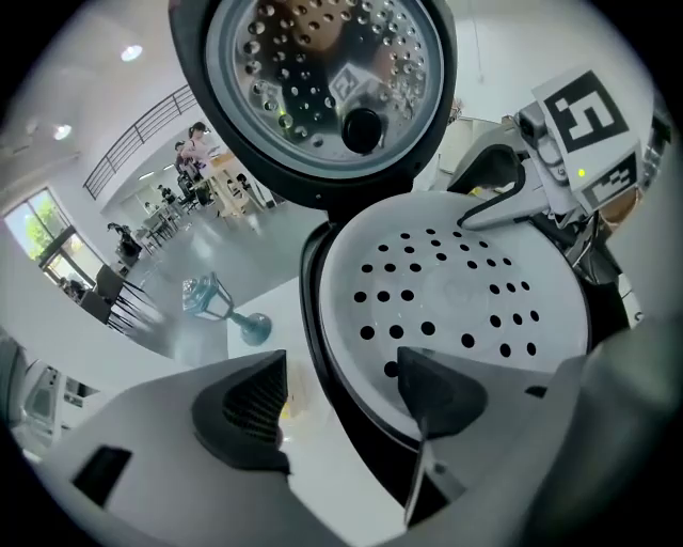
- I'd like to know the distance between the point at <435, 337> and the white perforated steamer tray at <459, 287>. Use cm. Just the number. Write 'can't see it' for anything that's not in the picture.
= 5.3
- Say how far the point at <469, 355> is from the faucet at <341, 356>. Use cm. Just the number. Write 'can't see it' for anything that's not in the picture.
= can't see it
